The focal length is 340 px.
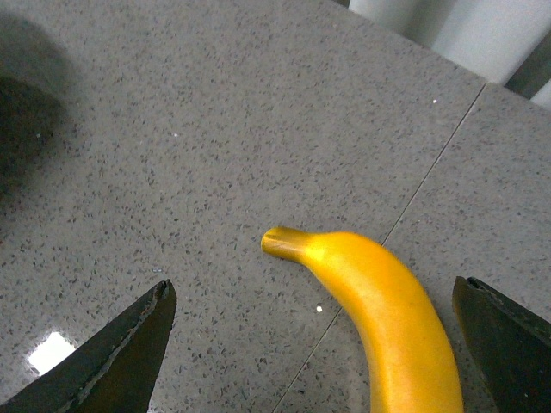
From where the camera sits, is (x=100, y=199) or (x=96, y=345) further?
(x=100, y=199)

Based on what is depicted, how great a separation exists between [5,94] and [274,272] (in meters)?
0.240

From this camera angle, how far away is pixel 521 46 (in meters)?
0.253

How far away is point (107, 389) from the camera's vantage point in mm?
67

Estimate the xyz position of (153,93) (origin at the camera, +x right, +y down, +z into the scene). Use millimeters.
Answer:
(-93, -88, 257)

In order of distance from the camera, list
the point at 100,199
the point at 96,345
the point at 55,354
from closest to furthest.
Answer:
the point at 96,345, the point at 55,354, the point at 100,199

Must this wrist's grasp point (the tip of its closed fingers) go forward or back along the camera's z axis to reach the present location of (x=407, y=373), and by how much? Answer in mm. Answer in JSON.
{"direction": "forward", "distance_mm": 43}

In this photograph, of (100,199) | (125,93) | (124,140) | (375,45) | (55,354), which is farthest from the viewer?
(375,45)

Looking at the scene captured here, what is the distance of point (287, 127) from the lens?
0.246 metres

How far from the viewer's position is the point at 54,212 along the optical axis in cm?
21.0

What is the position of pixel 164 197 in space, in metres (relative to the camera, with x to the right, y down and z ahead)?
(-0.071, -0.008, 0.217)

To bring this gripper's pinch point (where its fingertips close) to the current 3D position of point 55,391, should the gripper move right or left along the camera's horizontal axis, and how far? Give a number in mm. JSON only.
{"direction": "left", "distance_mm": 47}

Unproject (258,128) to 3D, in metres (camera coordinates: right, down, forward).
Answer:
(-0.013, -0.059, 0.245)

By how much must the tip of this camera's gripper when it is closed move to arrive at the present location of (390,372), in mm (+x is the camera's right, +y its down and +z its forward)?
(41, 47, 46)

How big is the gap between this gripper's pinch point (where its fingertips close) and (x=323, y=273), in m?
0.081

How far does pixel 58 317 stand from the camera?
0.182m

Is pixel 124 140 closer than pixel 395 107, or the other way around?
pixel 124 140

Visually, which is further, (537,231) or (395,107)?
(395,107)

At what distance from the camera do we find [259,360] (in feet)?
0.579

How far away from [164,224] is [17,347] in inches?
3.77

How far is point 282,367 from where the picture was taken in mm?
175

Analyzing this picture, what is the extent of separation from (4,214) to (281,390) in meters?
0.194

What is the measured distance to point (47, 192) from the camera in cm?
21.6

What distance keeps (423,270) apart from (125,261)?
175 millimetres

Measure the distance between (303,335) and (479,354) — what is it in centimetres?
10.5

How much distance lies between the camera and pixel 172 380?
0.561ft
